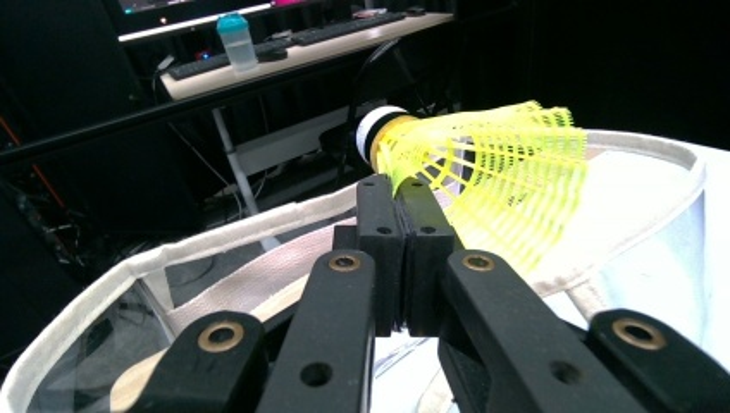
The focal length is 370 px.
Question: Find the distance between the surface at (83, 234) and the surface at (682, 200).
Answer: ~183.9 cm.

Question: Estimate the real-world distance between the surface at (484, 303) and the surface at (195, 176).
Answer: ~180.4 cm.

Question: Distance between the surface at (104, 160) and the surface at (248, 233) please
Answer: ~152.0 cm.

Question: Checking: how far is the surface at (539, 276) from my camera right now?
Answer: ~14.8 cm.

